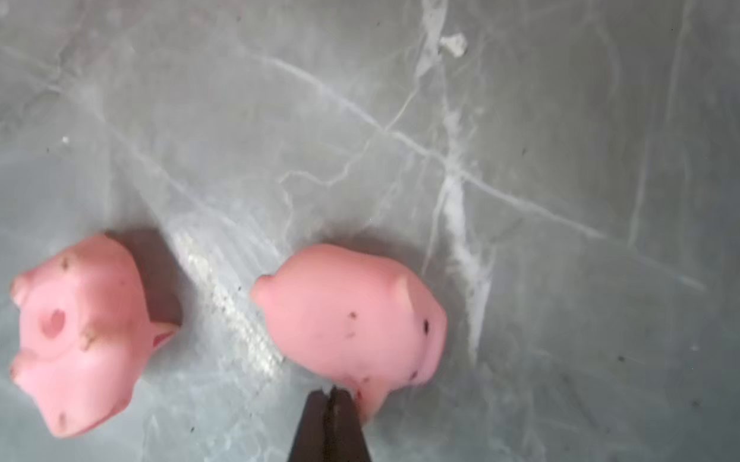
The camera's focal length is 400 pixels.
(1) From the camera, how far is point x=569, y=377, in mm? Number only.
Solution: 123
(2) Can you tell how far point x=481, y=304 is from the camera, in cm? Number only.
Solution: 12.2
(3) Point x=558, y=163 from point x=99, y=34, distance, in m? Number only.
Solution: 0.147
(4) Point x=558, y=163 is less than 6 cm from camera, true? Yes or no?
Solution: no
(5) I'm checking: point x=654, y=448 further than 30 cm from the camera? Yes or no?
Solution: no
